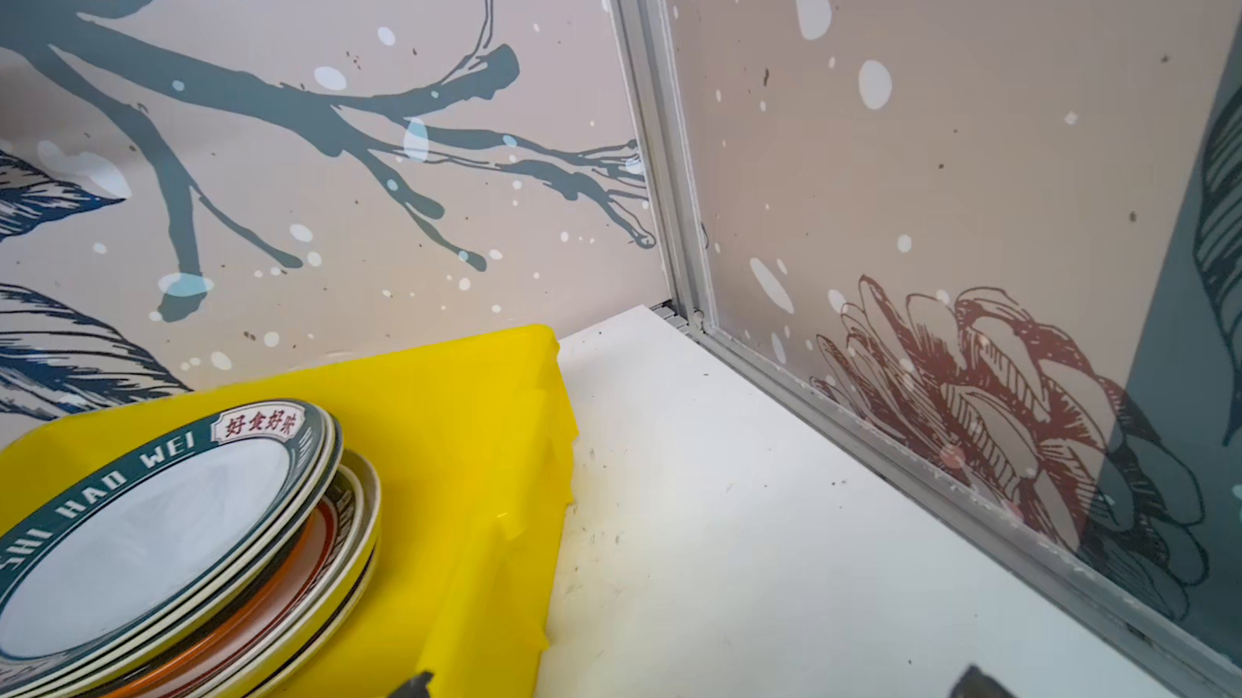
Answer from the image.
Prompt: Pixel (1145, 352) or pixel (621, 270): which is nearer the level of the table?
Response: Pixel (621, 270) is lower.

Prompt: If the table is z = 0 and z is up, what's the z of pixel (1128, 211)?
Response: It's 15.0 cm up.

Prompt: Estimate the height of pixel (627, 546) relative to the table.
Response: It's 0.0 cm up.

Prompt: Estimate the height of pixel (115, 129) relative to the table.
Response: Its height is 24.0 cm.

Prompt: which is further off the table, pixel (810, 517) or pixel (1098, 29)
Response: Pixel (1098, 29) is higher.

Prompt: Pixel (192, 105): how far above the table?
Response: It's 24.4 cm up.

